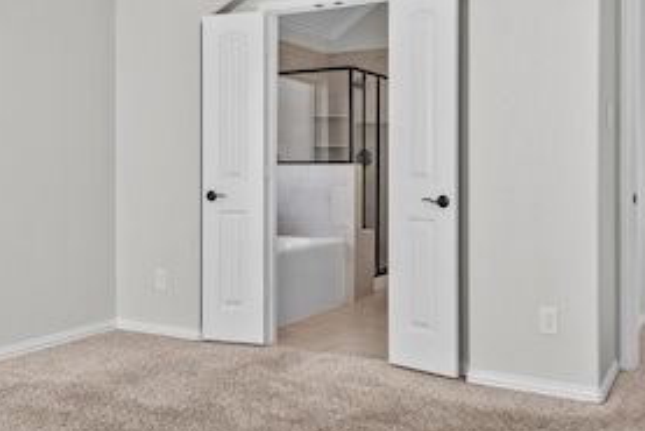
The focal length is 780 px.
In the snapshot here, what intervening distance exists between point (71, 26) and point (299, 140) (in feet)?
10.2

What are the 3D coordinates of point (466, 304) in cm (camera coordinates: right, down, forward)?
(68, 42, 386)

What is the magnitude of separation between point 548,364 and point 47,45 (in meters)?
3.11

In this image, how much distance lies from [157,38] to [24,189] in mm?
1217

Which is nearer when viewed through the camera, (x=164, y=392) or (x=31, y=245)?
(x=164, y=392)

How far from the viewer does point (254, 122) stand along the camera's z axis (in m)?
4.39

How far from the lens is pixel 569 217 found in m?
3.55

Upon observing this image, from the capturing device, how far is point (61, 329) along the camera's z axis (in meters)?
4.51

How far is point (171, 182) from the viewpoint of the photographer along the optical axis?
4.67m

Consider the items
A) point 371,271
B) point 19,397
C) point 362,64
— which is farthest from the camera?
point 362,64

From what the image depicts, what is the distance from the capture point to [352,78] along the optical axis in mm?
7147

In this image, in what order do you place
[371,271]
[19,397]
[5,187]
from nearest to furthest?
1. [19,397]
2. [5,187]
3. [371,271]

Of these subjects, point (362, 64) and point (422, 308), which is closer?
point (422, 308)

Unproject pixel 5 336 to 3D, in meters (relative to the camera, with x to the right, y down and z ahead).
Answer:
(-1.71, 0.65, 4.17)

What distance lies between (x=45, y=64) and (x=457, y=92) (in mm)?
2288

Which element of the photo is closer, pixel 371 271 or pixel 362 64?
pixel 371 271

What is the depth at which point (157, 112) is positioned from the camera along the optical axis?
4.68m

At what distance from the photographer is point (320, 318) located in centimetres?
543

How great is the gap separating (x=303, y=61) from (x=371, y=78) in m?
0.68

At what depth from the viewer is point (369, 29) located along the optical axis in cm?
762

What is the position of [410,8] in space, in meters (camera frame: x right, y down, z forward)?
(0.43, -1.03, 3.85)

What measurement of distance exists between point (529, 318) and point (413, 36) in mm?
1442

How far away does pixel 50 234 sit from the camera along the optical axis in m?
4.39
